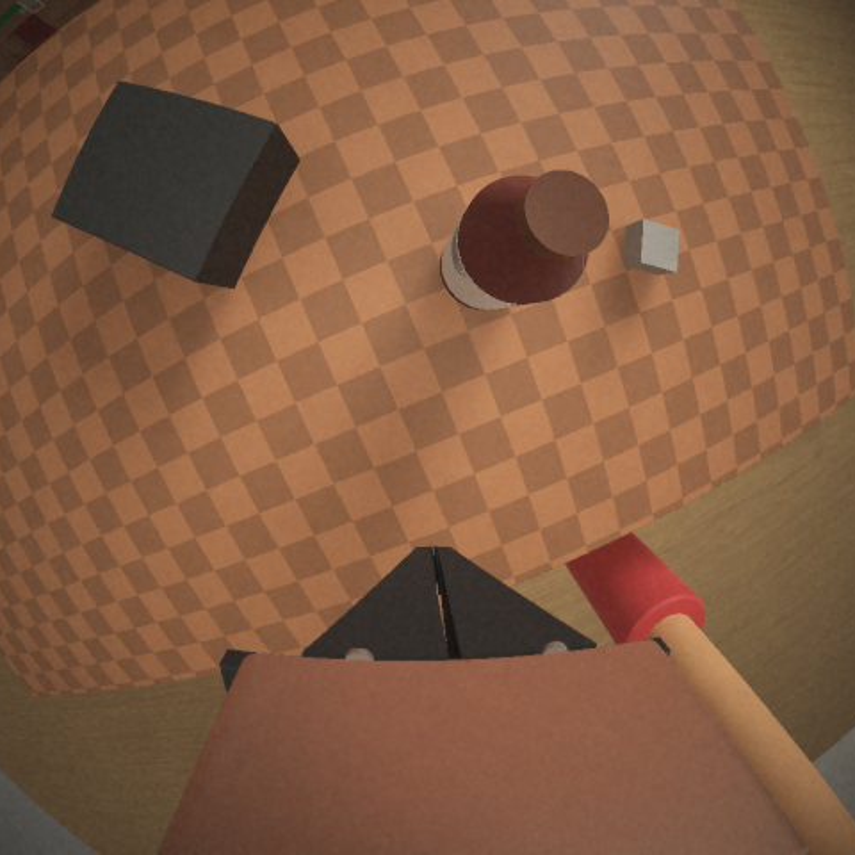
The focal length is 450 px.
distance, fingertips to the block at (651, 248) ... 250 millimeters
up/down move to align with the box at (179, 182) (tool frame) ... up 161 millimeters
fingertip distance (the bottle) ... 112 millimeters
remaining stroke from the fingertips to the point at (321, 321) ... 169 millimeters
the box at (179, 182) lateral side relative to the gripper ... left
the point at (371, 68) left or right of hand ... left
fingertip-to-point at (321, 321) lateral offset ... left 63 millimeters
